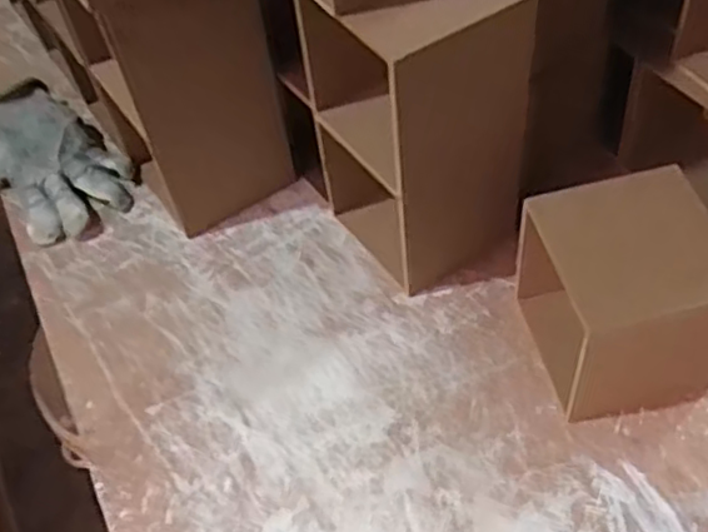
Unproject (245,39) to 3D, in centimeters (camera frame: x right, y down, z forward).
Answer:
(-7.8, -16.4, 58.6)

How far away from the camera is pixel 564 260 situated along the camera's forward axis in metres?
0.479

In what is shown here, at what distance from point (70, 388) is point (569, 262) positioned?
36.9 centimetres

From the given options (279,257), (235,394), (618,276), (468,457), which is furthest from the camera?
(279,257)

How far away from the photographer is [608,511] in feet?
1.597

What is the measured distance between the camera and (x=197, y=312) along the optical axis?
0.624 metres

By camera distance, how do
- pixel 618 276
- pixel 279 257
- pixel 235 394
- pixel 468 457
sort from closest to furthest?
1. pixel 618 276
2. pixel 468 457
3. pixel 235 394
4. pixel 279 257

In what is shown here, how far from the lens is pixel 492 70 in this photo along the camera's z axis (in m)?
0.498

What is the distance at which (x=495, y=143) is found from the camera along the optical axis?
552 millimetres

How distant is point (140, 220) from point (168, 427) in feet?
0.683

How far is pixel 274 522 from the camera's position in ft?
1.660

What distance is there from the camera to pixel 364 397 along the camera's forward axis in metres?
0.558

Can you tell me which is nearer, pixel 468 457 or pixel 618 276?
pixel 618 276

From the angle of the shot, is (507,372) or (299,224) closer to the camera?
(507,372)

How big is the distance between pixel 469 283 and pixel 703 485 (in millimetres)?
226

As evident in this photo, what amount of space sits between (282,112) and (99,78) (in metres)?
0.148

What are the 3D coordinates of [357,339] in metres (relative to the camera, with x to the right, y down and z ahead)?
(0.003, 0.056, 0.592)

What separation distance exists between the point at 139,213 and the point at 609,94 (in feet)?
1.340

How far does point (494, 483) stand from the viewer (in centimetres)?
50.5

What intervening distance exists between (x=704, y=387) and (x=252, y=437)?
1.045 feet

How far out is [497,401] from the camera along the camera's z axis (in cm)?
54.4

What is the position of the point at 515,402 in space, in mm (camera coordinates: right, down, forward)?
(114, 96, 541)

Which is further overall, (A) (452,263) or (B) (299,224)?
(B) (299,224)
